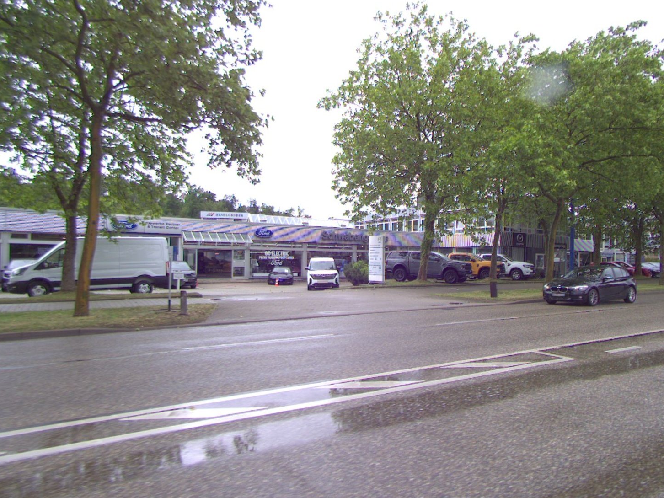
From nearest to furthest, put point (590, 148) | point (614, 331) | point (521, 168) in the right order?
point (614, 331)
point (521, 168)
point (590, 148)

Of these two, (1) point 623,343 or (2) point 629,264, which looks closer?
(1) point 623,343

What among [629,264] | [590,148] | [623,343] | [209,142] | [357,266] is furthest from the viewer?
[629,264]

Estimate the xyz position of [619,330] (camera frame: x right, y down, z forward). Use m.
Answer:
(5.87, 1.60, 9.04)

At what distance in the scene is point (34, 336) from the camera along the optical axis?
924 centimetres

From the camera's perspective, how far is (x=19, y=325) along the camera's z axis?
31.1 feet

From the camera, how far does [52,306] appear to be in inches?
497

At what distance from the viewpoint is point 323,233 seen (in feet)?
125

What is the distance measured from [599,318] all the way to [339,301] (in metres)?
7.75

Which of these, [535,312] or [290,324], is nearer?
[290,324]

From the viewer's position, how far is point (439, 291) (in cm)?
1951

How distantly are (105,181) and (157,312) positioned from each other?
6.25 metres

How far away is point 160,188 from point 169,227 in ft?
51.2

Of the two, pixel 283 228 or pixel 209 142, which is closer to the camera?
pixel 209 142

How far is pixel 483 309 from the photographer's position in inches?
529

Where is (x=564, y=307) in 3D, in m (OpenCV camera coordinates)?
(7.39, 1.77, 14.16)

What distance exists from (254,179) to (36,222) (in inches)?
816

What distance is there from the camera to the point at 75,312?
11.2 m

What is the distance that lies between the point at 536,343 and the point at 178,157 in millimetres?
14001

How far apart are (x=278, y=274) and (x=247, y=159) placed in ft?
64.2

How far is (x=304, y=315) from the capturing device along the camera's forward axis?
1194 centimetres

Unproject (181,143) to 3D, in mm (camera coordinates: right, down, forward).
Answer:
(-5495, -3701, 16576)

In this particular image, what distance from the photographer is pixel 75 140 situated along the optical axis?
1676cm
